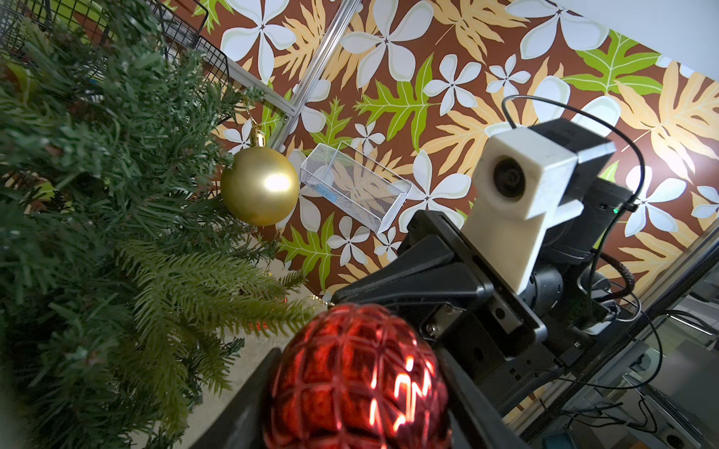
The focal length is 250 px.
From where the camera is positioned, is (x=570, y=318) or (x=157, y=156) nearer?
(x=157, y=156)

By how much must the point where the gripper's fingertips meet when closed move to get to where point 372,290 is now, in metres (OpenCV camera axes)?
(0.007, -0.016, 0.040)

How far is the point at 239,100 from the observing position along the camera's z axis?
0.18 m

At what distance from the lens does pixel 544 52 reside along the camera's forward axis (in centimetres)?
61.0

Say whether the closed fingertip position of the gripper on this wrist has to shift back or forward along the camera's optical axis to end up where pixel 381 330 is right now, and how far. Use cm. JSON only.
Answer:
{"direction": "back", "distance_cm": 2.4}

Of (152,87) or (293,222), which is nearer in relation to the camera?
(152,87)

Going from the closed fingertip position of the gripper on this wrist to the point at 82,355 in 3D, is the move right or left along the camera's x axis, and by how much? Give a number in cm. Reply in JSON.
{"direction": "left", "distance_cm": 10.4}

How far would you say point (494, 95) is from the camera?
25.43 inches

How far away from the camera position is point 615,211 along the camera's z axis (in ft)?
0.55

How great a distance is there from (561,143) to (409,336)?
0.347ft

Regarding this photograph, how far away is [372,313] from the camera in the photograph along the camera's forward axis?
78mm

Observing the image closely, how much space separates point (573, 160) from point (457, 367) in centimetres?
9.3

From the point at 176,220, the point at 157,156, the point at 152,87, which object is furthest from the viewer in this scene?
the point at 176,220

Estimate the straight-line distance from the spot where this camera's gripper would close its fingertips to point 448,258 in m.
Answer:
0.09

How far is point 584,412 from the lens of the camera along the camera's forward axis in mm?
596

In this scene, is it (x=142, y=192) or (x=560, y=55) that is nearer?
(x=142, y=192)

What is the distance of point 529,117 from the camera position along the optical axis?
0.62 metres

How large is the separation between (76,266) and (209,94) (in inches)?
4.89

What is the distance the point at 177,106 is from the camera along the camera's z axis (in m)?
0.17

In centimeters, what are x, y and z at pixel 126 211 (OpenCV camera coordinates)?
(-15.1, -0.7, 16.3)

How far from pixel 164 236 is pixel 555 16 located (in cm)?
87.9

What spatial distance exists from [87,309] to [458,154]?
718 millimetres

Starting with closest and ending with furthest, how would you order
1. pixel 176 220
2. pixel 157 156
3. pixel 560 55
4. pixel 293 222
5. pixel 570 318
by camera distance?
1. pixel 157 156
2. pixel 176 220
3. pixel 570 318
4. pixel 560 55
5. pixel 293 222

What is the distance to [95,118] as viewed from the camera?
0.409 ft

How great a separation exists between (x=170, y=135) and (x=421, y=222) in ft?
0.58

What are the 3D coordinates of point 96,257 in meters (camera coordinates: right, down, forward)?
(-0.149, 0.019, 0.143)

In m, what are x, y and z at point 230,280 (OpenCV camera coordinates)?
(-0.083, 0.036, 0.165)
